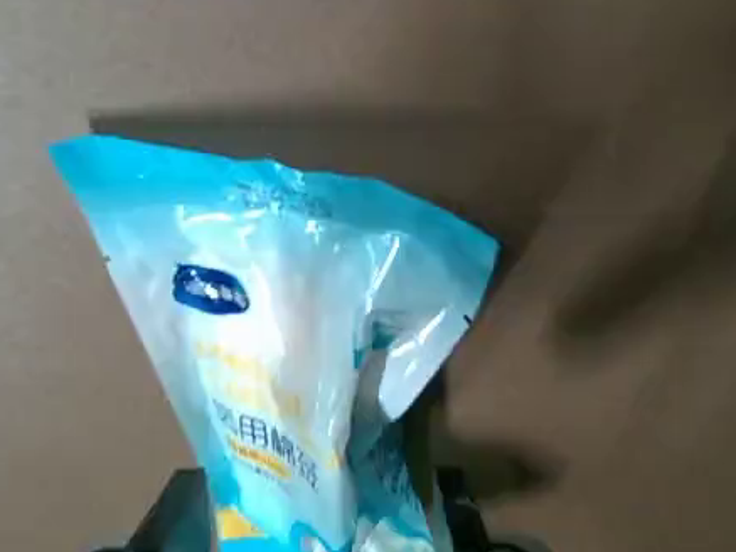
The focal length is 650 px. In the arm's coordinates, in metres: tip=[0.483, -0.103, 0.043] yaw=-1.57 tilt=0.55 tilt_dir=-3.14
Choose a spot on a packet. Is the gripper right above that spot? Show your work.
Packet: at (298, 364)
Spot straight below the gripper: (326, 451)
Error right in the picture ≈ -0.006 m
Error up in the picture ≈ 0.020 m
Picture right, in the arm's axes = (cos(yaw), sin(yaw)) = (cos(-1.57), sin(-1.57)) = (0.001, -1.000)
Picture up, in the arm's axes = (-sin(yaw), cos(yaw)) = (1.000, 0.001)
Move = error right × picture right + error up × picture up = -0.006 × (0.001, -1.000) + 0.020 × (1.000, 0.001) = (0.020, 0.006) m
Target = tip + move = (0.483, -0.103) + (0.020, 0.006) = (0.503, -0.097) m
Distance to move = √(0.020² + 0.006²) = 0.021 m
Lined up (within 0.02 m)? 0.021 ≥ 0.02, so no
